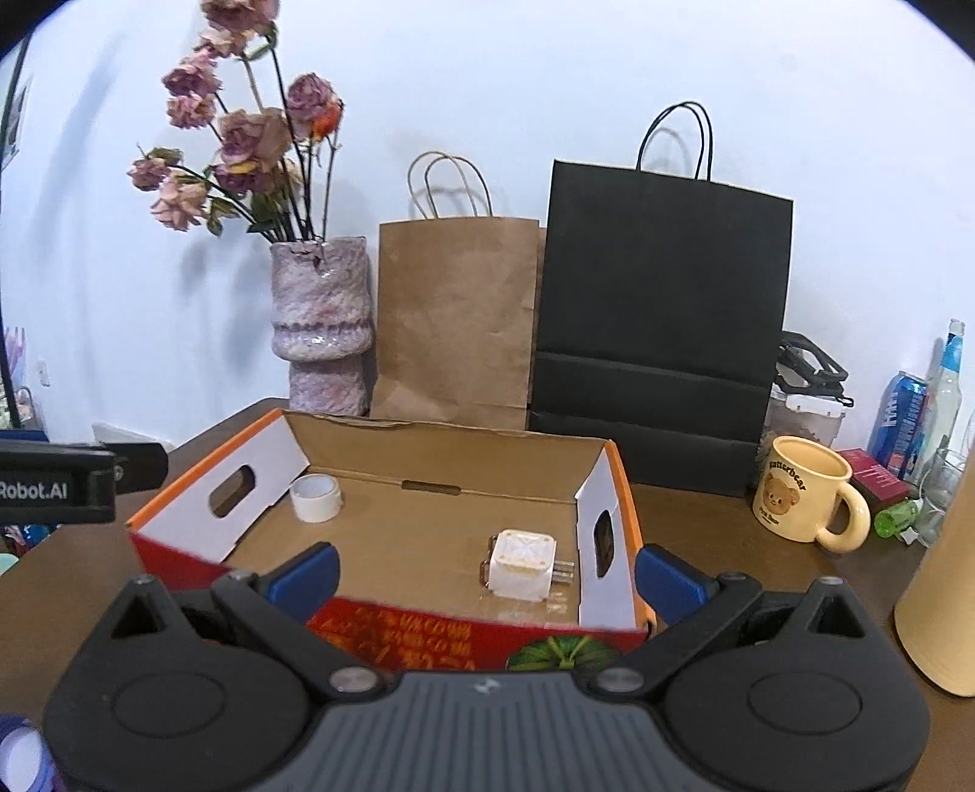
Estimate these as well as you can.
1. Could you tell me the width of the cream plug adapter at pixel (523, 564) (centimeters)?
4.9 cm
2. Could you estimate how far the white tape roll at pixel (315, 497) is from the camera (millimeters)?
359 mm
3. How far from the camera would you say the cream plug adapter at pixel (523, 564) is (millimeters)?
291 mm
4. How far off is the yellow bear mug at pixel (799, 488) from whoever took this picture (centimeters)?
34.7 cm
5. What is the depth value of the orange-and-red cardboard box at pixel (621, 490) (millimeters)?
314 mm
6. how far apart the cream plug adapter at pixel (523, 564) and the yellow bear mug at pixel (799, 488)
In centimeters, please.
27.3 cm
